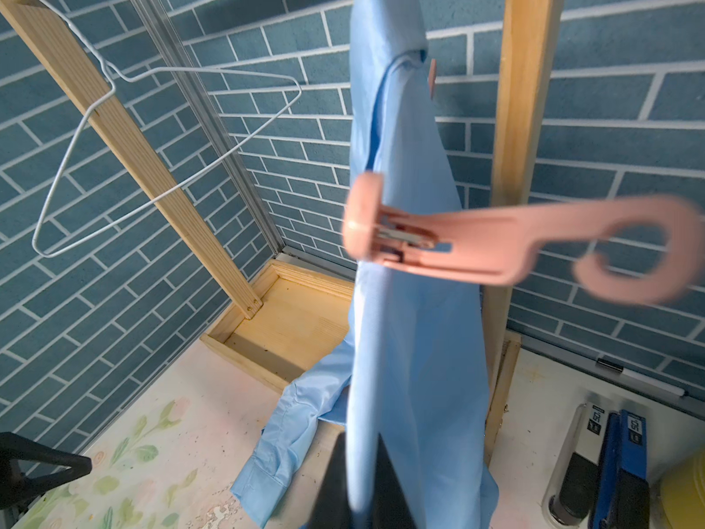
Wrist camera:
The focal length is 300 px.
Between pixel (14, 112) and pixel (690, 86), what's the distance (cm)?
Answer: 80.6
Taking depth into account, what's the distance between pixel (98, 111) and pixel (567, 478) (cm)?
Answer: 71.8
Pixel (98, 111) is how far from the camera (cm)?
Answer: 39.9
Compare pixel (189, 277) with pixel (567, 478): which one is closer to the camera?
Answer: pixel (567, 478)
